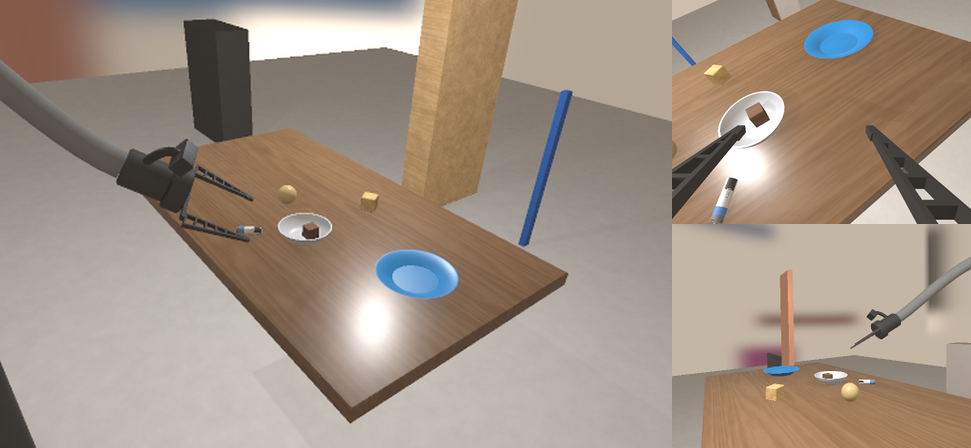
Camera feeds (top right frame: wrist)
Q: How far left or right of the fingertips is the bowl at pixel (741, 118) in inches?
A: 4.8 inches to the left
Q: How far left or right of the fingertips is the block at pixel (757, 114) in inches?
A: 3.3 inches to the left
Q: How far left or right of the fingertips is the cube at pixel (717, 74) in inches?
A: 8.2 inches to the left
Q: How far left or right of the fingertips is the battery in inches?
A: 4.2 inches to the left
Q: How far left or right of the fingertips is the plate at pixel (838, 39) in inches?
A: 2.2 inches to the right
Q: find the forward offset of the bowl at pixel (741, 118) from the fingertips along the gripper's axis
Report lengths in inches.
A: 6.4 inches
